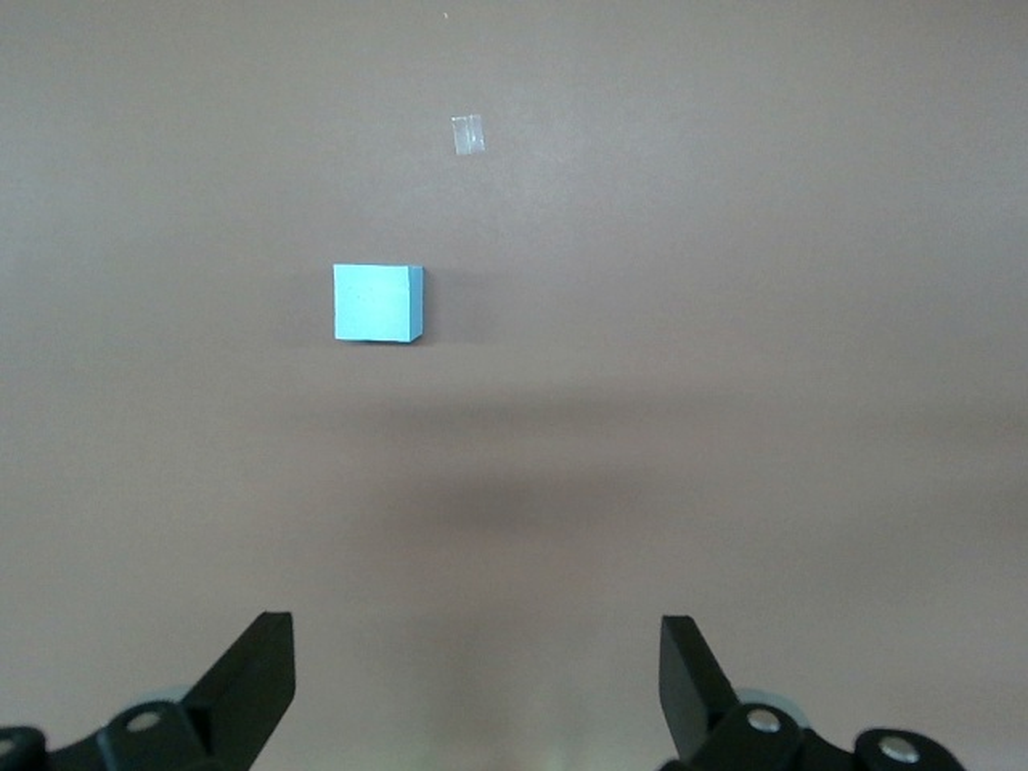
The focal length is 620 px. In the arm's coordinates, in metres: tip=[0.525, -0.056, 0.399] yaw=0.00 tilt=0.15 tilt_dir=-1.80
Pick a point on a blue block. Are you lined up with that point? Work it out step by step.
Blue block: pixel (379, 297)
Going straight down, the gripper lands at: (522, 355)
Error right in the picture ≈ -0.112 m
Error up in the picture ≈ 0.059 m
Picture right, in the arm's axes = (cos(yaw), sin(yaw)) = (cos(0.00), sin(0.00)) = (1.000, 0.000)
Picture up, in the arm's axes = (-sin(yaw), cos(yaw)) = (0.000, 1.000)
Move = error right * picture right + error up * picture up = -0.112 * (1.000, 0.000) + 0.059 * (0.000, 1.000) = (-0.112, 0.059) m
New position = tip + move = (0.525, -0.056) + (-0.112, 0.059) = (0.413, 0.003) m
Length of the move = sqrt((-0.112)^2 + 0.059^2) = 0.127 m
Lined up (within 0.02 m)? 0.127 >= 0.02, so no
